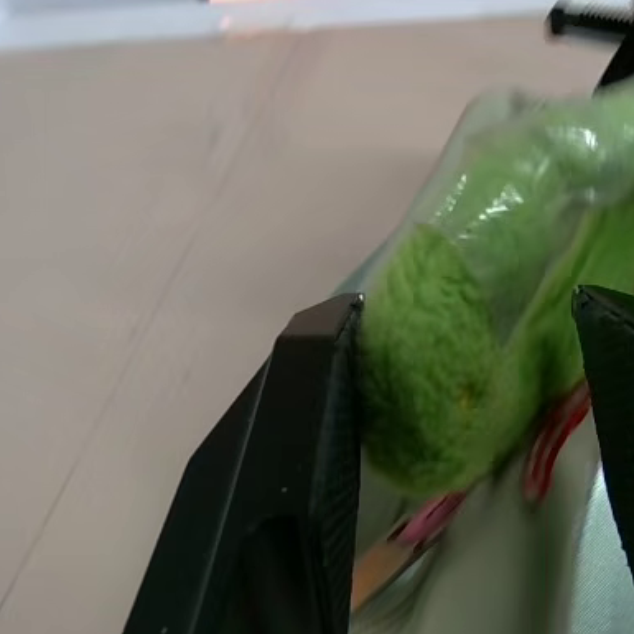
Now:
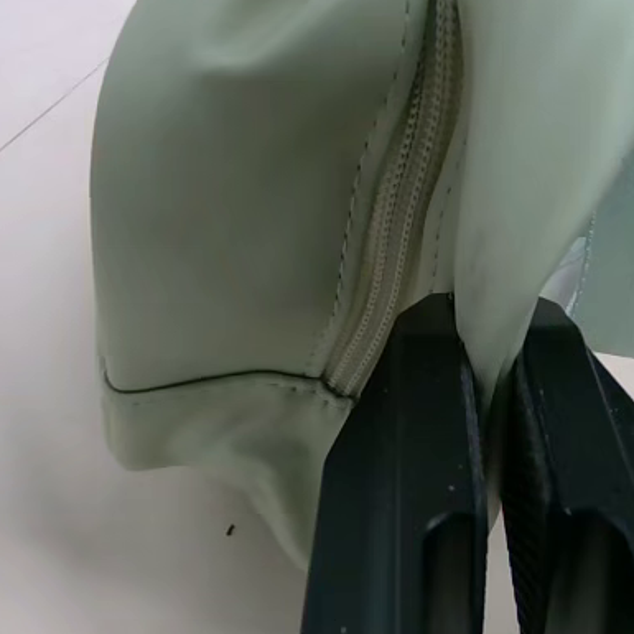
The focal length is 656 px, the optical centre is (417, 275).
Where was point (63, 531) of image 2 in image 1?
out of view
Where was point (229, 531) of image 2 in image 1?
out of view
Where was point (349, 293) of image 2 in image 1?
out of view
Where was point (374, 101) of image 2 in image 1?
out of view
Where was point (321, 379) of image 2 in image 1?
out of view
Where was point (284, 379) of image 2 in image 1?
out of view
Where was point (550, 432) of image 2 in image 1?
on the gripper
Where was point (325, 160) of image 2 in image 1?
out of view
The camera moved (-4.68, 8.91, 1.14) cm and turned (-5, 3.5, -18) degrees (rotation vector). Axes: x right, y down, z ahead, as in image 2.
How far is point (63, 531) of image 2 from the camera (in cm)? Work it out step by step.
In image 1: out of view, so can't triangulate
Depth ≈ 17.5 cm
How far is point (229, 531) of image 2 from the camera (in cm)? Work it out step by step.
In image 1: out of view, so can't triangulate
Depth ≈ 17.9 cm
